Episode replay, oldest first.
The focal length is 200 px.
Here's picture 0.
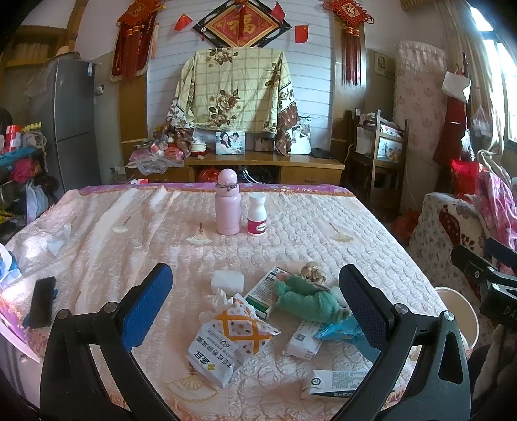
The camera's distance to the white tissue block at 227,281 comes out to 34.3 centimeters.
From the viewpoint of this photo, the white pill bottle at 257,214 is 49.9 centimeters away.
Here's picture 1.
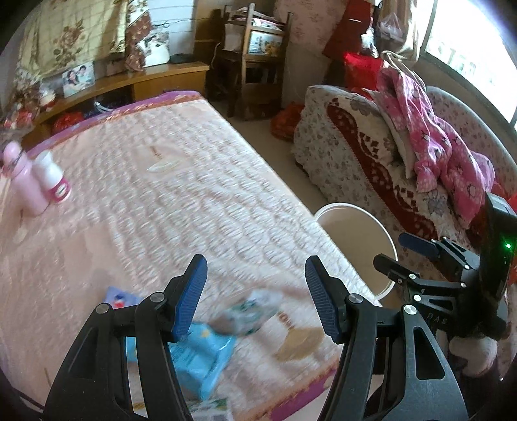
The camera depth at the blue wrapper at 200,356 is 16.4 centimeters.
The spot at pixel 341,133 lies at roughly 74.1 centimeters from the camera.
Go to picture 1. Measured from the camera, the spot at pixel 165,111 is 50.0 centimeters away.
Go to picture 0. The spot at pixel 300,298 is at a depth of 28.2 centimeters.
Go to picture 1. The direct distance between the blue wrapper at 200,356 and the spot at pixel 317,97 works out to 97.5 centimeters.
